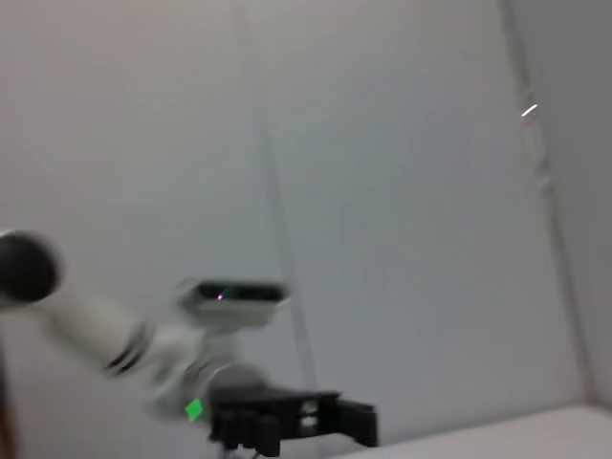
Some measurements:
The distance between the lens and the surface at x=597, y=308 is 34.1 inches.
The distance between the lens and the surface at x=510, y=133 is 36.5 inches.
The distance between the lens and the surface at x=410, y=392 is 34.8 inches.
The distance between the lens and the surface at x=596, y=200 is 32.4 inches.
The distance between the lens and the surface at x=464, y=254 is 35.7 inches.
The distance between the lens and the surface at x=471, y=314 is 35.6 inches.
